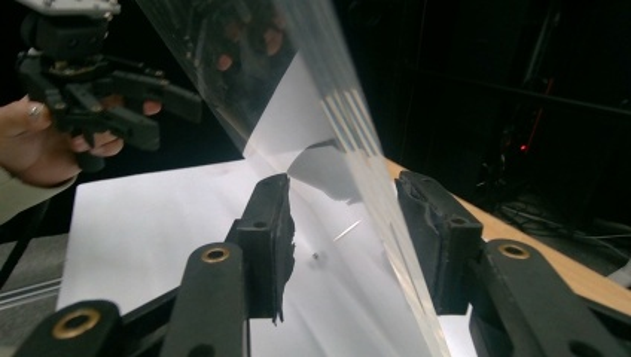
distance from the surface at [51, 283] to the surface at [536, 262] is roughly 1450 millimetres
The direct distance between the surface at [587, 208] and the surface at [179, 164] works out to 1827 millimetres.
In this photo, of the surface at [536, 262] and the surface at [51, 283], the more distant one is the surface at [51, 283].
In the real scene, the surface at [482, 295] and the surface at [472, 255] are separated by 9 millimetres, point to point.
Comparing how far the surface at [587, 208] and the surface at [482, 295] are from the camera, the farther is the surface at [587, 208].
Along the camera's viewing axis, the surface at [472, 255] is 73 millimetres out.
